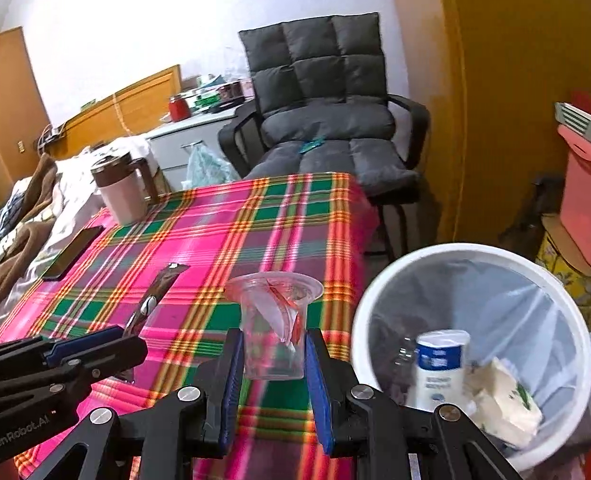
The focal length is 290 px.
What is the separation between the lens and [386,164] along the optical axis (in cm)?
62.1

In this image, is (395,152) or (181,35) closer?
(395,152)

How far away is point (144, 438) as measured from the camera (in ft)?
0.18

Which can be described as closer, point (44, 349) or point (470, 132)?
point (44, 349)

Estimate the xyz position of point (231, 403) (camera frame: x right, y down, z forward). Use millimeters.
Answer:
(-18, 48, 75)

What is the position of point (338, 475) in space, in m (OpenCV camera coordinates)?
(0.033, 0.152, 0.143)

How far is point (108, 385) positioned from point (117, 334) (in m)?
0.12

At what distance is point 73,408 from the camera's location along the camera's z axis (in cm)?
8.2

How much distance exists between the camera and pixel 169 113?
0.99 m

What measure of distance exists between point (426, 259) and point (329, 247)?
0.11 metres

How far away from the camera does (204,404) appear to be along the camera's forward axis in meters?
0.07

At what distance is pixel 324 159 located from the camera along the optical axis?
0.68 m

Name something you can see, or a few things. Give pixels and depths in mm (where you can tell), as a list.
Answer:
- clear plastic cup (275,326)
- small white bottle (440,369): 186 mm

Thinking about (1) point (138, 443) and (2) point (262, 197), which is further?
(2) point (262, 197)

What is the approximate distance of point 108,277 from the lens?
1.220ft

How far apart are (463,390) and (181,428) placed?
0.710 ft

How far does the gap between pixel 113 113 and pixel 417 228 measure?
1686mm

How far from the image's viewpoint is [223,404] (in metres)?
0.07
